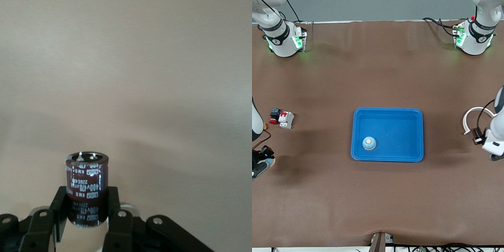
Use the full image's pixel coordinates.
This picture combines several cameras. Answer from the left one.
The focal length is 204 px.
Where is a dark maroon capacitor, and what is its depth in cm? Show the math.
Location: (87, 181)
Endpoints: (87, 151), (87, 227)
Apparent span = 227 − 151 = 76 px
Physical span ≈ 5.5 cm
Depth = focal length × physical span ÷ apparent span = 204 × 5.5 ÷ 76 = 14.8 cm
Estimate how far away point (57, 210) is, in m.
0.125
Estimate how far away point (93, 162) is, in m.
0.146
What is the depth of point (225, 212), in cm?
25.9
